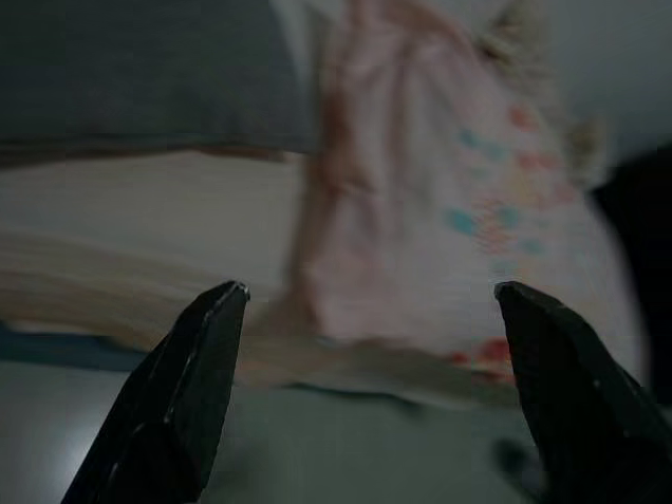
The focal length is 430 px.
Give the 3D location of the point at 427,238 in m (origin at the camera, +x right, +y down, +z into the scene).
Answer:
(0.084, -0.013, 0.391)

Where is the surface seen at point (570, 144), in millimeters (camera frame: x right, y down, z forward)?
(521, -240, 936)

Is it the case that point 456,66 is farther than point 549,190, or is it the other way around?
point 549,190

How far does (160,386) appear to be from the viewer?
0.071 meters

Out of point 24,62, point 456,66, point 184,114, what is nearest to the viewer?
point 24,62

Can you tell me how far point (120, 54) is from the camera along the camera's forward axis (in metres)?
0.270

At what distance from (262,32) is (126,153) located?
146 millimetres

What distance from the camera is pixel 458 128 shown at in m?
0.439

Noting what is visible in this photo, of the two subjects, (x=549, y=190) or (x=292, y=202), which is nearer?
(x=292, y=202)

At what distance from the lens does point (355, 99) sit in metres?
0.429

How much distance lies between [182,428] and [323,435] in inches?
35.09

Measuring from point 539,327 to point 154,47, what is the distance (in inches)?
11.61

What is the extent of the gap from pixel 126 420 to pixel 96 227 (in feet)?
0.952

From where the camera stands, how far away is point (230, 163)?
0.389 meters

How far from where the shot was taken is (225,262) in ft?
1.190

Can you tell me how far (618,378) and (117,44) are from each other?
31.2 centimetres

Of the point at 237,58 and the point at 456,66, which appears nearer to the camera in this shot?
the point at 237,58

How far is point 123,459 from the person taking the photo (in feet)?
0.200

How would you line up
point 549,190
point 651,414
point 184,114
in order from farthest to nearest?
1. point 549,190
2. point 184,114
3. point 651,414

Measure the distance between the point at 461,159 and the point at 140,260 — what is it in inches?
12.30

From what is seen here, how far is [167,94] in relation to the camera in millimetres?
295

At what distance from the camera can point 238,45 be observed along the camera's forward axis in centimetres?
32.0

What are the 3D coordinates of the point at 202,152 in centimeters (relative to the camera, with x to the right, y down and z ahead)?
(-11.8, -8.8, 37.5)
